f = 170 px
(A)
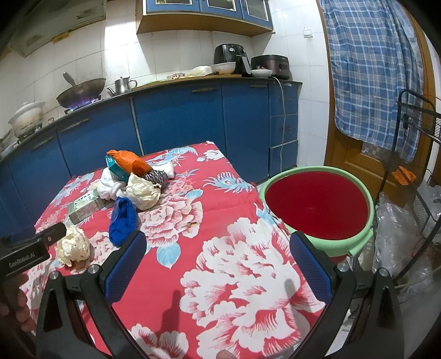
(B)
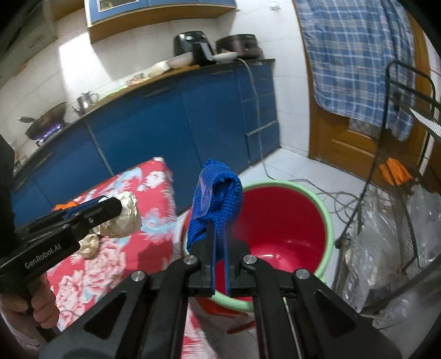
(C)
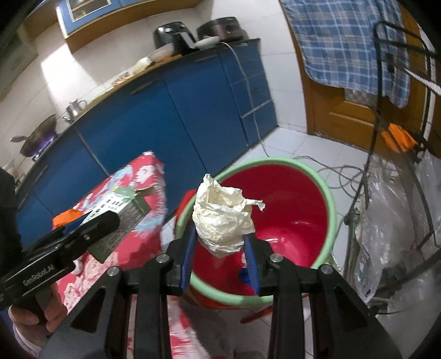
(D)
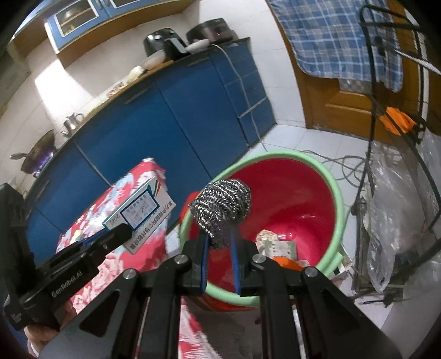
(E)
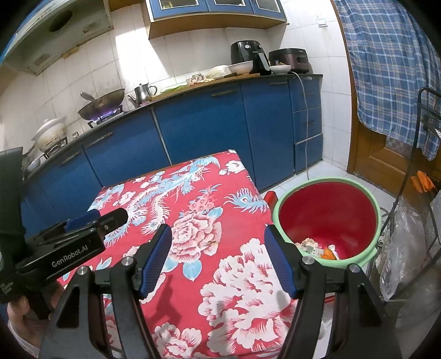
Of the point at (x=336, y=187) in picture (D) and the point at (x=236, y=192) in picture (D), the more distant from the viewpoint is the point at (x=336, y=187) in picture (D).
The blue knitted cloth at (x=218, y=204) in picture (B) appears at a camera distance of 13.0 centimetres.
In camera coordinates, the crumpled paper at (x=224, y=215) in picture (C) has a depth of 10.4 centimetres.
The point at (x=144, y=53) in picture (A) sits 87.6 centimetres from the camera.
